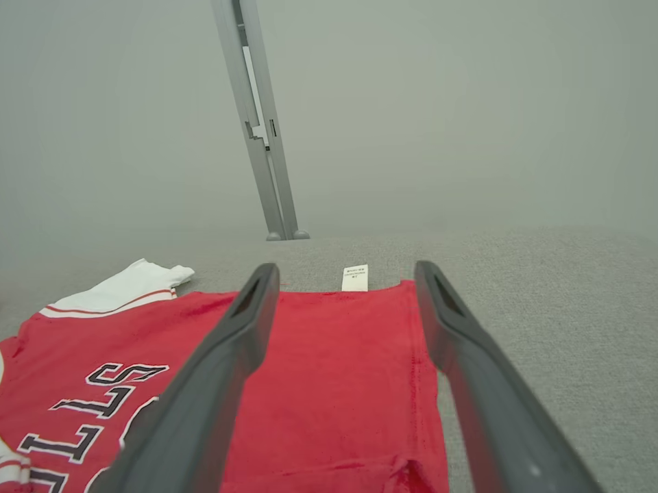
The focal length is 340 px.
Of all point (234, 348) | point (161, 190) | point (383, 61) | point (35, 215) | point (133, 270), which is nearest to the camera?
point (234, 348)

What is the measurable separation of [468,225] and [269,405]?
66.6cm

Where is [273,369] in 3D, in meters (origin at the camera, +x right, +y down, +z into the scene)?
(-0.043, 0.097, 0.269)

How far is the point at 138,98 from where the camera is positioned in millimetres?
728

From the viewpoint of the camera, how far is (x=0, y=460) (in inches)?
8.39

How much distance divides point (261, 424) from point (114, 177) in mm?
812

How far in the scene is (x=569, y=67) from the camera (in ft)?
2.00

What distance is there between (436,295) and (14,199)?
117.5cm

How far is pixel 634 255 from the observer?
1.197ft

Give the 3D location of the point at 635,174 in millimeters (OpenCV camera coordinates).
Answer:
(646, -151, 684)

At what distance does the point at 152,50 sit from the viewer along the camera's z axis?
681mm

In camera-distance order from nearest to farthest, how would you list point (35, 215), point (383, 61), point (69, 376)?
1. point (69, 376)
2. point (383, 61)
3. point (35, 215)

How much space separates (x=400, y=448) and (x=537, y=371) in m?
0.12

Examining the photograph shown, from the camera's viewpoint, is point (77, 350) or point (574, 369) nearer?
point (574, 369)

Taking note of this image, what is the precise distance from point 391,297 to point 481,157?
0.52 metres

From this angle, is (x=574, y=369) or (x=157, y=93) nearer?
(x=574, y=369)

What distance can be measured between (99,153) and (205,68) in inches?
13.47

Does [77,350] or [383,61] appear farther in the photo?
[383,61]

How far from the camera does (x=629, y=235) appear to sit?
40.9cm

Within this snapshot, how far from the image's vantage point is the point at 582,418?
0.682 feet

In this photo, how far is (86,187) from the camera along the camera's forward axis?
84.3 cm

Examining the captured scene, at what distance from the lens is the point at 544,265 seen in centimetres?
36.0

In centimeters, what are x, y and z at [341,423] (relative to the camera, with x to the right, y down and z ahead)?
(0.9, 11.5, 21.9)
